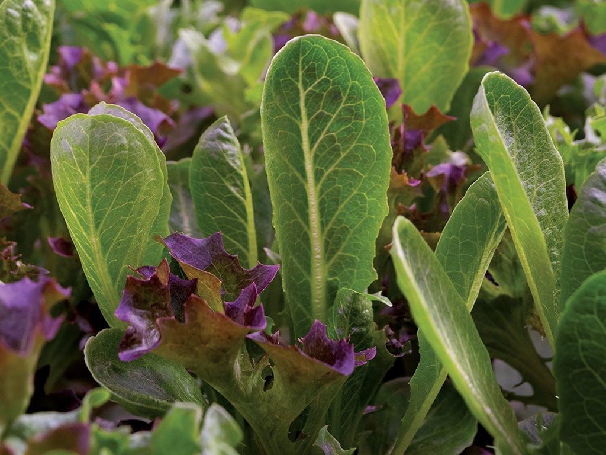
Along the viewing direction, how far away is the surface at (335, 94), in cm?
32.7 centimeters
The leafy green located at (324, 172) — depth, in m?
0.335 meters
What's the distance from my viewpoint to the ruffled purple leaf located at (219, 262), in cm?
32.5 centimeters
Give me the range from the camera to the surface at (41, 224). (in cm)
42.5 centimeters
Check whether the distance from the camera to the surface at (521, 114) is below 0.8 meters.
yes
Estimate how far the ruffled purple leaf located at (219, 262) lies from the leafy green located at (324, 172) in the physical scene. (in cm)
4.7 centimeters
